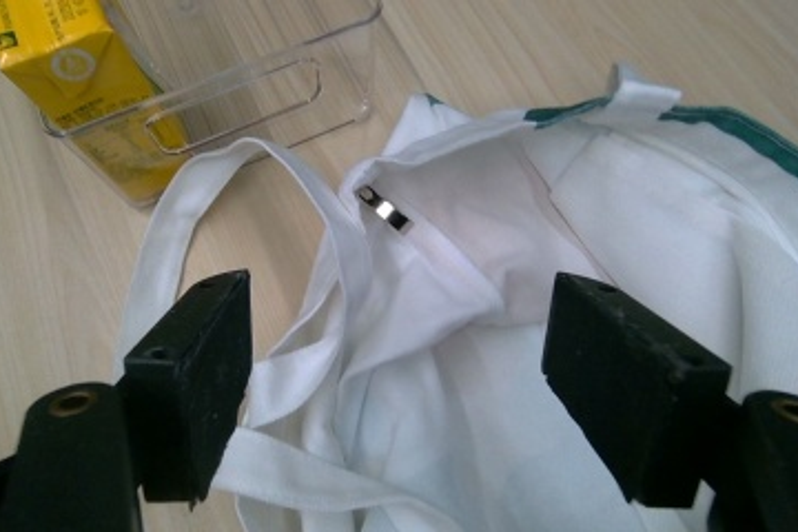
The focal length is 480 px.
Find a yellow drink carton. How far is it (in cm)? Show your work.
Location: (67, 60)
Endpoints: (44, 112), (135, 62)
Span in the image = sqrt((135 - 44)^2 + (112 - 62)^2) = 104 px
Physical span ≈ 4.0 cm
Depth = focal length * physical span / span in the image = 480 * 4.0 / 104 = 18.5 cm
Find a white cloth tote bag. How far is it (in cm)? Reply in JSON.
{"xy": [408, 433], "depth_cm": 21.7}
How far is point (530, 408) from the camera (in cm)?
23.4
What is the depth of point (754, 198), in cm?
21.5
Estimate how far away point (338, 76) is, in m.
0.245
